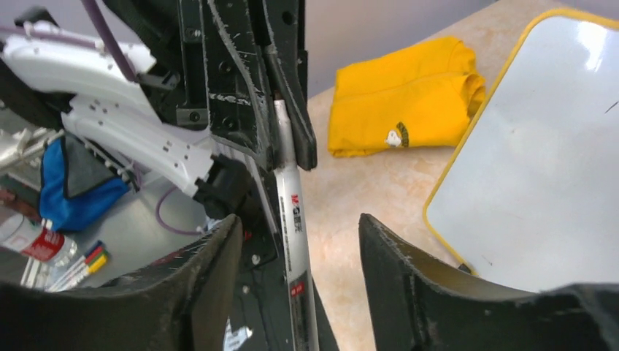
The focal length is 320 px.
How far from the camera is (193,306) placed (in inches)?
3.66

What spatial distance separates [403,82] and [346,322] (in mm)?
428

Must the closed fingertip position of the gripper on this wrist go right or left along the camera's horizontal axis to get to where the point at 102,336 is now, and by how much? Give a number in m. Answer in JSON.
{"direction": "left", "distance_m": 0.031}

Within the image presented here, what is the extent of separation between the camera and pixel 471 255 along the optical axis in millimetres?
381

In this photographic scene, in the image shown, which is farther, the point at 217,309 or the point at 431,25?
the point at 431,25

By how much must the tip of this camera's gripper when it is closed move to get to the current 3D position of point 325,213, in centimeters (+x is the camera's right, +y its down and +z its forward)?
(3.0, 4.0, 39.6)

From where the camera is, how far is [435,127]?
509mm

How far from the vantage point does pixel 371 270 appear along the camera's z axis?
0.135 metres

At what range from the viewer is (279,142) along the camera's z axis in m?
0.132

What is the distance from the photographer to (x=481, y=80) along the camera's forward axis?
1.634 feet

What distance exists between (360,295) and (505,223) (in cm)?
20.8

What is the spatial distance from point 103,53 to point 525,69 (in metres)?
0.426

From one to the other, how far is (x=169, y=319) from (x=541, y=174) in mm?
349

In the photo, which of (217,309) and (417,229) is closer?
(217,309)

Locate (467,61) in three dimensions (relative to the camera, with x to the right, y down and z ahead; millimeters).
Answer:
(274, -202, 544)

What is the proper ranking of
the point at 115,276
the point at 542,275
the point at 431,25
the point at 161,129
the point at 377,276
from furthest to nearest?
1. the point at 431,25
2. the point at 115,276
3. the point at 161,129
4. the point at 542,275
5. the point at 377,276

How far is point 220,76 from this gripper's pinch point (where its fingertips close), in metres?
0.079

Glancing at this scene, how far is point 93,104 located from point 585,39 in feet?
1.762

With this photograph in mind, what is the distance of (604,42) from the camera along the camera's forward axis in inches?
10.13

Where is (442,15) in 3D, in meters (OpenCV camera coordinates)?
(0.330, -0.401, 0.776)

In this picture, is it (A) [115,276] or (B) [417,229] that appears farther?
(A) [115,276]

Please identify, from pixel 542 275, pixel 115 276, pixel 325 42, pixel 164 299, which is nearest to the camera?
pixel 164 299

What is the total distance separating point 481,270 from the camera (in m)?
0.372

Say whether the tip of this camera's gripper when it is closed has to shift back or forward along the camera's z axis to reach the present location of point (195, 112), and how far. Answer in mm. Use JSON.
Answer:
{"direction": "forward", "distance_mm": 32}

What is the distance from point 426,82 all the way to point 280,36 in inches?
18.27

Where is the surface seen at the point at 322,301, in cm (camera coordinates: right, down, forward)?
(1.8, 17.8, 45.3)

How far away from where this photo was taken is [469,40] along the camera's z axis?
2.251 ft
